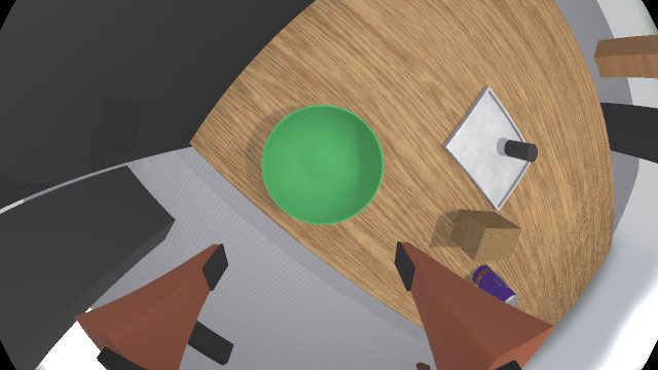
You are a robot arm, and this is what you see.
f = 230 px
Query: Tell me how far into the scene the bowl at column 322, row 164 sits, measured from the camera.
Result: I'd estimate 14.6 inches.
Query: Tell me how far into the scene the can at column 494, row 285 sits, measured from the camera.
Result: I'd estimate 14.5 inches.
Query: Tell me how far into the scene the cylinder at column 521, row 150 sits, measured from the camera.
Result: I'd estimate 12.4 inches.
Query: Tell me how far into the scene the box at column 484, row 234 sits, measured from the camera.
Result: I'd estimate 12.3 inches.
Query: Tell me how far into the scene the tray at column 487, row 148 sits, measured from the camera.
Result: I'd estimate 14.4 inches.
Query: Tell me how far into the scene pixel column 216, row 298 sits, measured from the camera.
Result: I'd estimate 61.0 inches.
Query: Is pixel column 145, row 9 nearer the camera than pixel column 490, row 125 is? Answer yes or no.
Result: yes
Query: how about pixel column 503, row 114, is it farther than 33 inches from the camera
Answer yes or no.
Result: no
